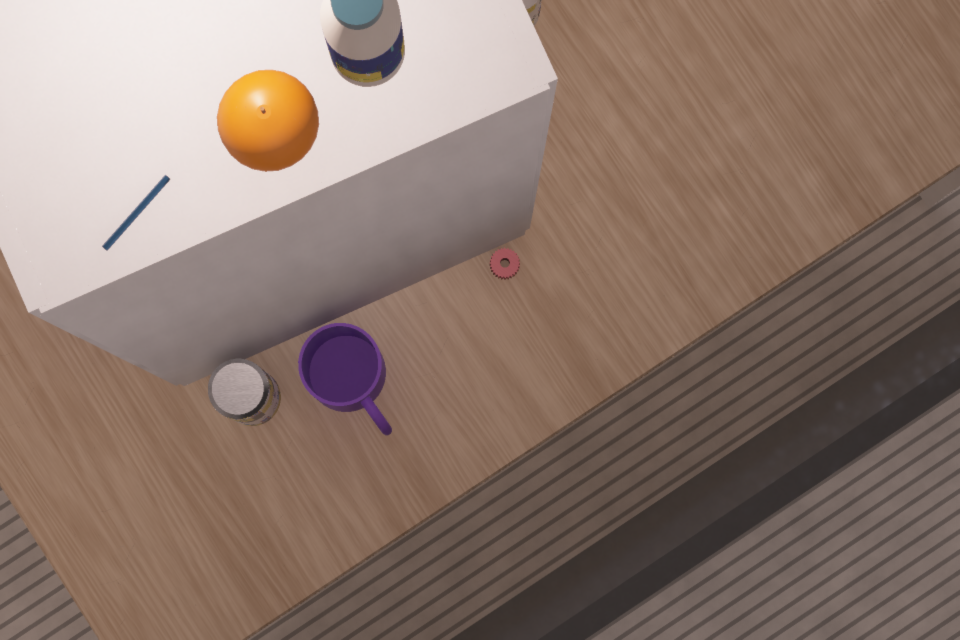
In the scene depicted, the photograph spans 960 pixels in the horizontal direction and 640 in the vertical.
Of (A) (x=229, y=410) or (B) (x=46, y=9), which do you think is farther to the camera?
(A) (x=229, y=410)

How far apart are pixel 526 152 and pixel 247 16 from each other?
284 mm

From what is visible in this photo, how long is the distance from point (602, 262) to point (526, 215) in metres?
0.155

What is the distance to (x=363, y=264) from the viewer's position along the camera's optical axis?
1.820 m

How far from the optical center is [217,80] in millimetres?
1411

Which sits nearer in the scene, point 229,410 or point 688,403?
point 229,410

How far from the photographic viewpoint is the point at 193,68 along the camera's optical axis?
4.630ft

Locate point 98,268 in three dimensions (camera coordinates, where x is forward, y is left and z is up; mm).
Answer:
(1399, 237, 32)

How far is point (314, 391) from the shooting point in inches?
81.52

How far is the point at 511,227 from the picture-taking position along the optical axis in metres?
2.007

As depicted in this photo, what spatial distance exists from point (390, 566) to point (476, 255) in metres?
0.848

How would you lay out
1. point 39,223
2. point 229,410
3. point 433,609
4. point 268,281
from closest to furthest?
point 39,223
point 268,281
point 229,410
point 433,609

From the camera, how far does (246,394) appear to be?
195.5cm

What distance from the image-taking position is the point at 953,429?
286.9 cm

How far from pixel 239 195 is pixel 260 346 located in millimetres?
656

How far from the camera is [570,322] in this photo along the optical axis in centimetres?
209.7

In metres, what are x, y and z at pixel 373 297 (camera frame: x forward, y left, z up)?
(2.063, 0.098, 0.021)
